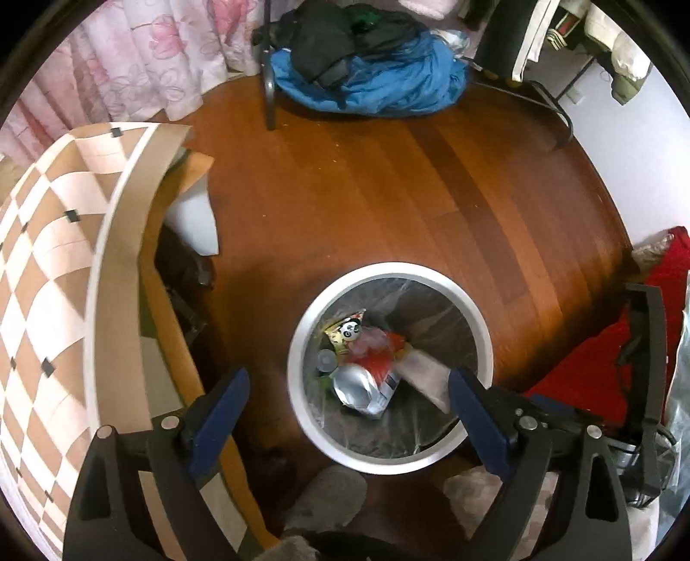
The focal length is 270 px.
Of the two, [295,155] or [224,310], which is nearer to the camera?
[224,310]

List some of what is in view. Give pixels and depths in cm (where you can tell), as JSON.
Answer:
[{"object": "wooden floor", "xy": [388, 194], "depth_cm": 64.3}, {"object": "red can", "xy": [367, 380]}, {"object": "white-rimmed trash bin", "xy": [390, 367], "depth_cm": 43.8}, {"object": "panda-print wrapper", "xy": [347, 330], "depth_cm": 43.8}, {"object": "checkered table", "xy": [52, 259]}, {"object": "grey carton", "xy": [425, 373]}]

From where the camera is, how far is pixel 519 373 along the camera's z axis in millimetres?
594

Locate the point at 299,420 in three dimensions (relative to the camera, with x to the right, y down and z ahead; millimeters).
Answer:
(-50, 134, 256)

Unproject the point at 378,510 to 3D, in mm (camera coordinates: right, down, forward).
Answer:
(77, 524, 478)

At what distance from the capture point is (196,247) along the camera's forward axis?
451 mm

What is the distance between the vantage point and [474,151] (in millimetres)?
732

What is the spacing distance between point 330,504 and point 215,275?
0.55 metres

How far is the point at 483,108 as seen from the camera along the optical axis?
31.93 inches

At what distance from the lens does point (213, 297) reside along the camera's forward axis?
53.5 cm

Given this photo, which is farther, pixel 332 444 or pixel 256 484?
pixel 256 484

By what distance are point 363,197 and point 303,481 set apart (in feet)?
2.26

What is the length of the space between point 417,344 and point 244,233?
0.45 meters

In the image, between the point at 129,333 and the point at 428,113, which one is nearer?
the point at 129,333

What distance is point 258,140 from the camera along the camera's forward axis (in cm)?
63.2

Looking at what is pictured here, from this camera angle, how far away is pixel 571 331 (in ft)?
2.13

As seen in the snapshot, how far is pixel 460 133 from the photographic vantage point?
0.74 metres

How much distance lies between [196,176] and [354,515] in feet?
2.27
